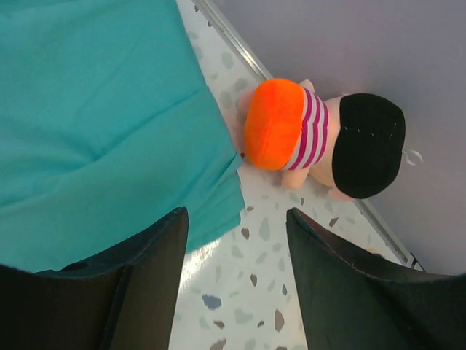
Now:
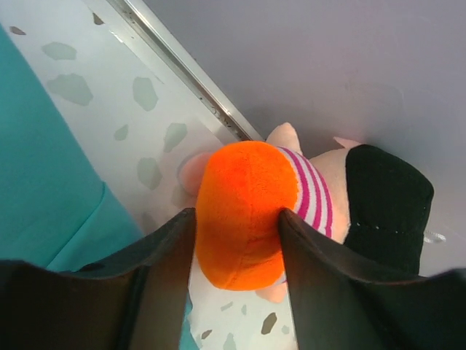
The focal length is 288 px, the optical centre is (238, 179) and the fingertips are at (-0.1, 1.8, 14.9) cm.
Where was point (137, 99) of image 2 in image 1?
[223, 62]
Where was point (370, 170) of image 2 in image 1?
[356, 100]
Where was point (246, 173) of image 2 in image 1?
[274, 93]
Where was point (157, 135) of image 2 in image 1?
[231, 82]
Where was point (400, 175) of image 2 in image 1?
[376, 103]
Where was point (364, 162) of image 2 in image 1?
[354, 97]
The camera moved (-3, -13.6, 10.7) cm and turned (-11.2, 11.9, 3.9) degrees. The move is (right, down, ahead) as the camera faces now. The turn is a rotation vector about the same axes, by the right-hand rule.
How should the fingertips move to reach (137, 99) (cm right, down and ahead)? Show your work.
Same point in image 1: (223, 62)
Lens distortion: small
Without the rotation = (223, 62) rotated by (11.2, -11.9, -3.9) degrees = (145, -13)
Parallax in y = -13 − 99 = -112 px
Pixels from centre = -13 − 179 = -192 px
Depth = (focal length × move down − pixels from centre × move ahead) ÷ parallax = (288 × (-13.6) − (-192) × 10.7) ÷ (-112) = (-3916.8 − (-2054.4)) ÷ (-112) = -1862.4 ÷ (-112) = 16.6 cm
Right of the camera = (x − centre x) × depth ÷ focal length = (137 − 238) × 16.6 ÷ 288 = -5.8 cm
Down from the camera = (y − centre y) × depth ÷ focal length = (99 − 179) × 16.6 ÷ 288 = -4.6 cm
From the fingertips = (right, down, depth) − fingertips = (-5.8, -4.6, 16.6) − (-0.1, 1.8, 14.9) = (-5.7, -6.4, 1.7) cm
Between the fingers? no
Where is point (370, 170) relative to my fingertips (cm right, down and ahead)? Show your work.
Same point in image 1: (356, 100)
Lens distortion: small
Without the rotation = (356, 100) rotated by (11.2, -11.9, -3.9) degrees = (289, 36)
Parallax in y = 36 − 170 = -134 px
Pixels from centre = 36 − 179 = -143 px
Depth = (focal length × move down − pixels from centre × move ahead) ÷ parallax = (288 × (-13.6) − (-143) × 10.7) ÷ (-134) = (-3916.8 − (-1530.1)) ÷ (-134) = -2386.7 ÷ (-134) = 17.8 cm
Right of the camera ≈ 8.3 cm
Down from the camera ≈ -0.5 cm
From the fingertips = (right, down, depth) − fingertips = (8.3, -0.5, 17.8) − (-0.1, 1.8, 14.9) = (8.4, -2.3, 2.9) cm
Between the fingers? no
